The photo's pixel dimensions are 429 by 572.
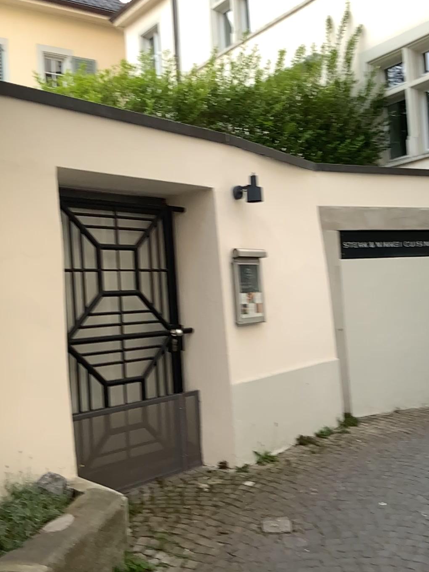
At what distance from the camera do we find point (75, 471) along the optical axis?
400cm

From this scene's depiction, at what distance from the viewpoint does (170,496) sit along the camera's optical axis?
4.45 m

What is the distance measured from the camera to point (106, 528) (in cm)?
323

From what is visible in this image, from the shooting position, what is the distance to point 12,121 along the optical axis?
382 centimetres

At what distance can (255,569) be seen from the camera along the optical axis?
11.0 ft

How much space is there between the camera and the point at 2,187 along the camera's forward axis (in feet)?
12.3

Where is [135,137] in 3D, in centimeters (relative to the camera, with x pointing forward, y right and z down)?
(452, -52, -99)

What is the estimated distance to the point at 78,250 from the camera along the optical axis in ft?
15.3

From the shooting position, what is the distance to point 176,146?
15.9 ft

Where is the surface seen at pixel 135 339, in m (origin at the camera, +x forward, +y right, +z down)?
(5.04, -0.58, 0.39)

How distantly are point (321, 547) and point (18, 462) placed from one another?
66.1 inches

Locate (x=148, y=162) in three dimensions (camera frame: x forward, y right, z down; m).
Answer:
(4.59, -0.45, -0.84)

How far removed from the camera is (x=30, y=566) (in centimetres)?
260
